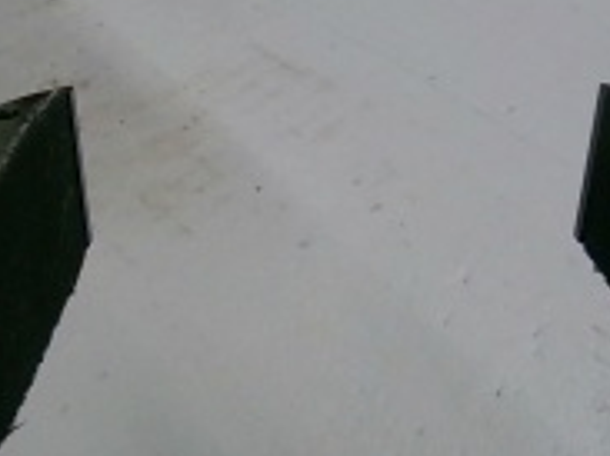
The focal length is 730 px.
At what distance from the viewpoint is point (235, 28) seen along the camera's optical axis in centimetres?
34.8

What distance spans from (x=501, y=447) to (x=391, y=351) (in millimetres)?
41

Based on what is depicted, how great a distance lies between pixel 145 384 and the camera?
0.710ft

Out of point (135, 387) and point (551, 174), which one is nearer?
point (135, 387)

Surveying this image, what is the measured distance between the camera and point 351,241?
0.258m

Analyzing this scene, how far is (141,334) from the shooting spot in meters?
0.227

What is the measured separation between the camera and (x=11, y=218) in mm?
82

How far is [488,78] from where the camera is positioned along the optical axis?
0.329 metres

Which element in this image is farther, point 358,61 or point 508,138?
point 358,61

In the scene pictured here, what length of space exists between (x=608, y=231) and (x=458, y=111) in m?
0.207

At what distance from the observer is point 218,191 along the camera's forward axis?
0.271 meters

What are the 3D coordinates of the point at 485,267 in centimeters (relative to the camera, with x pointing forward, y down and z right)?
(25.3, 1.3, 6.2)

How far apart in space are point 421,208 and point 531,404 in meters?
0.082

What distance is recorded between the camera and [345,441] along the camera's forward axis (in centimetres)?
20.8

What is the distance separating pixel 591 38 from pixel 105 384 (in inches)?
11.08

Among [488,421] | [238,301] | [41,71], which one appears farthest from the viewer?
[41,71]

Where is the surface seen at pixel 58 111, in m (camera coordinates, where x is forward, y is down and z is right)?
(0.098, -0.016, -0.034)

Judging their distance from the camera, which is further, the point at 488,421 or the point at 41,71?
the point at 41,71

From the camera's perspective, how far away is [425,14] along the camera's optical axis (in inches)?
14.34

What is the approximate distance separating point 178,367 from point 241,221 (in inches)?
2.46

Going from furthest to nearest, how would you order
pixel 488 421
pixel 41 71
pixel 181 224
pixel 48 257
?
1. pixel 41 71
2. pixel 181 224
3. pixel 488 421
4. pixel 48 257

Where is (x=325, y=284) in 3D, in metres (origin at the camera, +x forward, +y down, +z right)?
(0.244, 0.018, 0.006)

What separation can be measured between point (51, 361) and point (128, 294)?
32 mm
